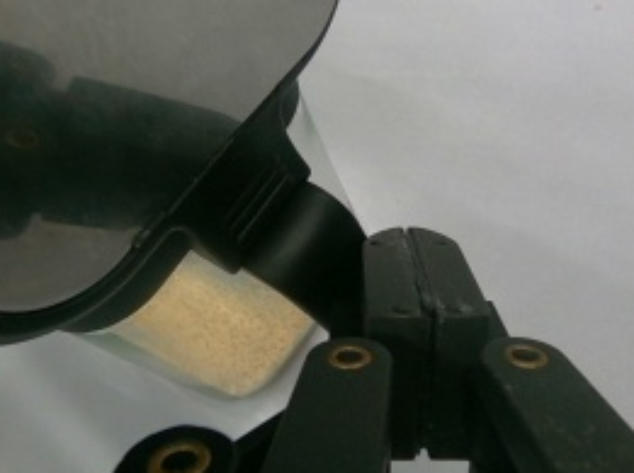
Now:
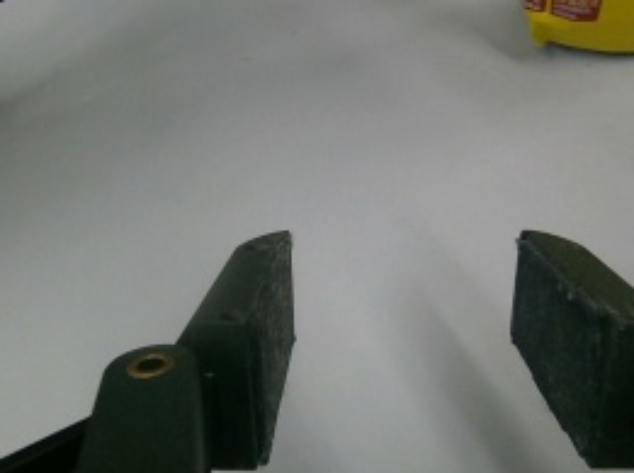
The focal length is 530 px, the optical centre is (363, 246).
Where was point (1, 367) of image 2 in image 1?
out of view
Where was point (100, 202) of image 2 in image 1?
out of view
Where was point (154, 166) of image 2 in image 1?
out of view
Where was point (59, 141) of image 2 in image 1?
out of view
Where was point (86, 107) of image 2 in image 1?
out of view
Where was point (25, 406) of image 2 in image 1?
out of view
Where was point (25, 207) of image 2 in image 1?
out of view
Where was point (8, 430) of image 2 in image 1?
out of view
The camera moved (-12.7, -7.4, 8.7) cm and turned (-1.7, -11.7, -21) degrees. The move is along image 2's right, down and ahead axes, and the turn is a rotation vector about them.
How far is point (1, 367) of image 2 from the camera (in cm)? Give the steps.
In image 1: out of view, so can't triangulate
Estimated depth ≈ 18.7 cm
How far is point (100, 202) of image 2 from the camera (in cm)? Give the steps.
In image 1: out of view, so can't triangulate
Estimated depth ≈ 22.0 cm
